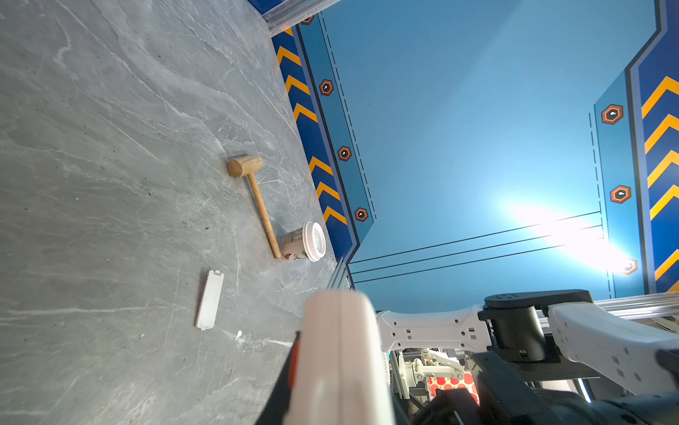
Query: quick q: the point at (74, 281) under 13 cm from the cam? Write 1 for yes and 0 for no.
Result: 0
Query: Given 150 cm, is the point at (307, 104) nearer the camera than that? Write 1 for yes and 0 for no.
Result: 1
Query: Are the camera and the point at (391, 155) more than 100 cm apart? Write 1 for yes and 0 for no.
Result: 0
Query: Who's closer to the camera, the point at (517, 335) or the point at (288, 322)? Reply in plain English.
Result: Checking the point at (517, 335) against the point at (288, 322), the one with less depth is the point at (517, 335).
Query: Tell me the distance from the viewpoint to the point at (539, 134). (in centimetres) Reply in plain English.
Result: The point at (539, 134) has a depth from the camera of 64.1 cm.
